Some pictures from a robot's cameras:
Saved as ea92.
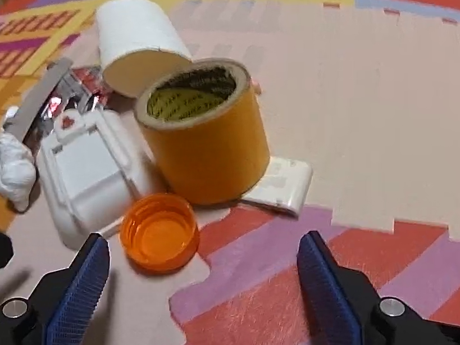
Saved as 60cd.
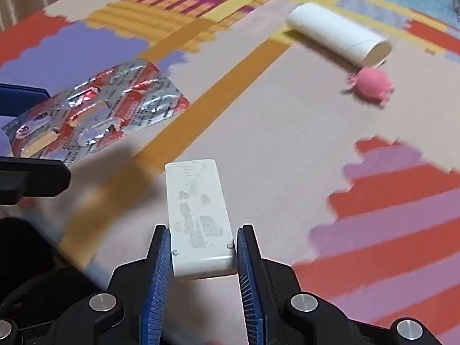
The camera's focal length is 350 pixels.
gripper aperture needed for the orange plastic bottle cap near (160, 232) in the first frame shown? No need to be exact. 3 cm
